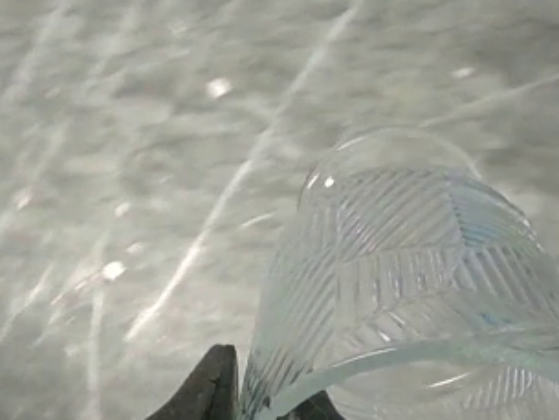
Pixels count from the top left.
Determine the additional camera distance of the spot at column 252, row 160 over the spot at column 321, row 219. Report lengths in m. Roughly is fine. Leave out the unit.
Answer: 0.15
What is the true 3D distance from the spot at column 358, row 94 to the spot at column 427, row 343 (m)? Roughly is fine. Leave out the unit.
Answer: 0.19
what's the gap in depth from the spot at column 427, row 343 to the spot at column 358, row 94
Report lengths in m. Roughly is fine. Leave out the unit.
Answer: 0.18
From where the camera stands, is the spot at column 471, row 334 or the spot at column 517, row 21 closer?
Answer: spot at column 471, row 334
Find the distance between the spot at column 409, row 237 and the camera. Report lengths in m. Roughly is fine. Leave out the unit.
Answer: 0.14
Distance of the spot at column 409, row 237 relative to the spot at column 252, row 160 (m)? Roughly is fine. Leave out the unit.
Answer: 0.17
